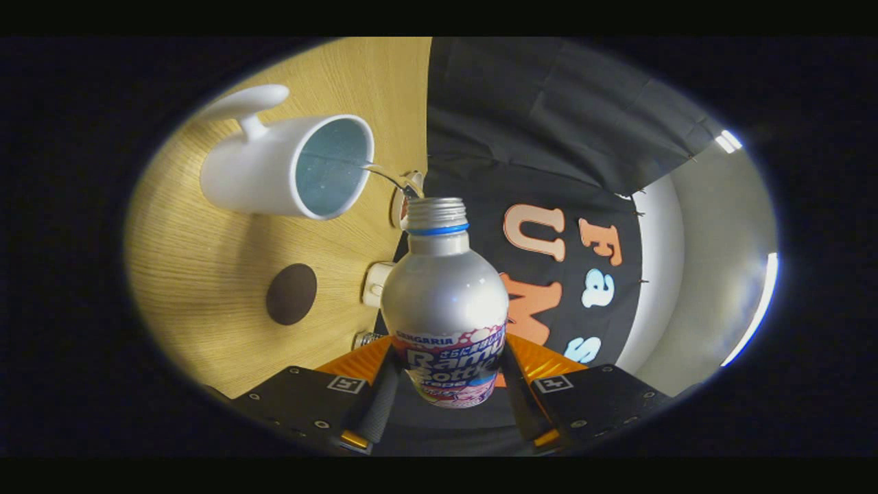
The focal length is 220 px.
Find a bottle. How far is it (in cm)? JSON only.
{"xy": [446, 296], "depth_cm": 9.2}
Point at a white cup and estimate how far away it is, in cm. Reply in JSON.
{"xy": [266, 177], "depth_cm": 8.8}
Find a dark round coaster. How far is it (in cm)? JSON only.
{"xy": [291, 296], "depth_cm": 22.7}
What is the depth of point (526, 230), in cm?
89.3
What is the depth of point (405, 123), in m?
0.43
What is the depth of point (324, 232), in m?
0.28
